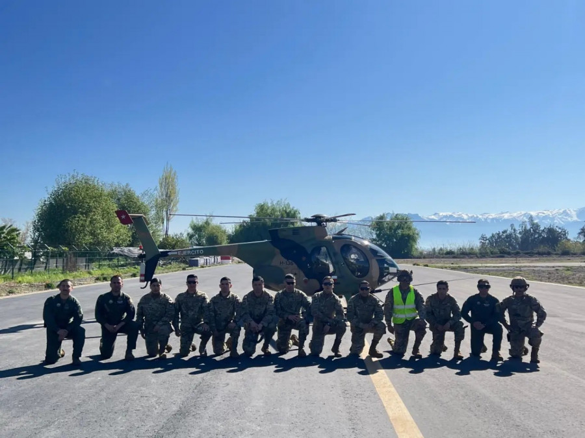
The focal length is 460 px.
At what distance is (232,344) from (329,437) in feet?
13.2

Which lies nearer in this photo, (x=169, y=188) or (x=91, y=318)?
(x=91, y=318)

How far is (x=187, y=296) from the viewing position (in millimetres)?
8703

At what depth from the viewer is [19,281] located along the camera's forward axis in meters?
25.6

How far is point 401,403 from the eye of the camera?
18.1 ft

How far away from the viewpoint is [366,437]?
177 inches

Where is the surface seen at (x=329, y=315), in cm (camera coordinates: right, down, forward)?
(69, 180, 870)

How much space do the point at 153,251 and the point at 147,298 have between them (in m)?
5.59

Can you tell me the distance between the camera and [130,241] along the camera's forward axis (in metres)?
60.8

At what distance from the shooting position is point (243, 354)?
8.38 m

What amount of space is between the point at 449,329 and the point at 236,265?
6415cm

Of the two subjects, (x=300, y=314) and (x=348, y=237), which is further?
(x=348, y=237)

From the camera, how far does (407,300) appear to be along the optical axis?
8.49 m

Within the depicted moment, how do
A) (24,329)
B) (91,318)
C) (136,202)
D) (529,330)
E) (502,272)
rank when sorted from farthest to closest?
(136,202), (502,272), (91,318), (24,329), (529,330)

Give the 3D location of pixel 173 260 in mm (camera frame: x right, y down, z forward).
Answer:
(-15968, 5600, 62438)

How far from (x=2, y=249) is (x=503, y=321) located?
29.2 meters

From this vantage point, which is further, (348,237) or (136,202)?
(136,202)

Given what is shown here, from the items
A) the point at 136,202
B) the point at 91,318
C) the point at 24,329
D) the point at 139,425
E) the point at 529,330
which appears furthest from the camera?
the point at 136,202

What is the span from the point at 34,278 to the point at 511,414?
28674mm

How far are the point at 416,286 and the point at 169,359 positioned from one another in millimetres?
18060

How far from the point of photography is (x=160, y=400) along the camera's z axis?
5.69 metres

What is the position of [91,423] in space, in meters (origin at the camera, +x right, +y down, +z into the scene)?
(-2.11, 2.16, 4.89)

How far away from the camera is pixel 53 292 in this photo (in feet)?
71.2
